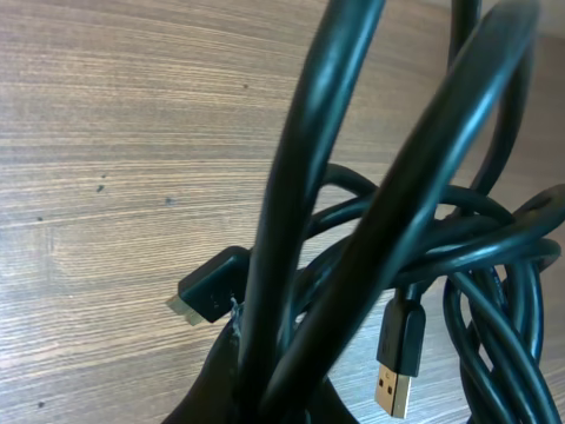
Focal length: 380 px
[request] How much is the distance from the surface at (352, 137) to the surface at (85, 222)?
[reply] 279 mm
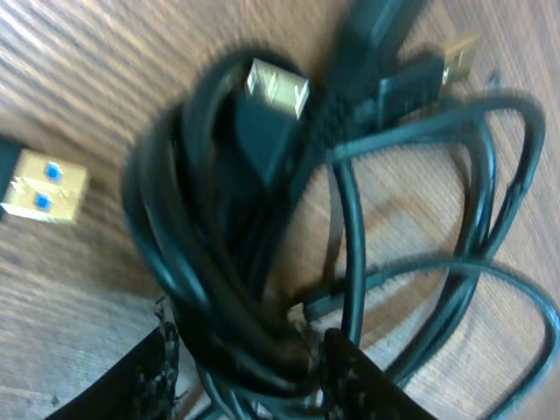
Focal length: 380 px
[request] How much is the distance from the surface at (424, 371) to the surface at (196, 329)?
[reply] 158 mm
